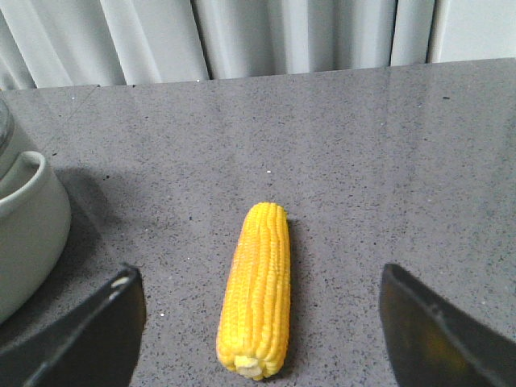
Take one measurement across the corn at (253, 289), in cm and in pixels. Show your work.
True size ≈ 4.9 cm
Opposite edges: (228, 285), (290, 296)
Size in pixels = √((290 - 228)² + (296 - 285)²) = 63 px
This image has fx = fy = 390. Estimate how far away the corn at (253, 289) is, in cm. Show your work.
Depth = focal length × true size / size in pixels = 390 × 4.9 / 63 = 30.3 cm
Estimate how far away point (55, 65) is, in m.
0.703
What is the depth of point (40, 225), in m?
0.355
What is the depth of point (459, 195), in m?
0.405
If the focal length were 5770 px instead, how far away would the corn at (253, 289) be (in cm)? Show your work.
Depth = focal length × true size / size in pixels = 5770 × 4.9 / 63 = 448.8 cm
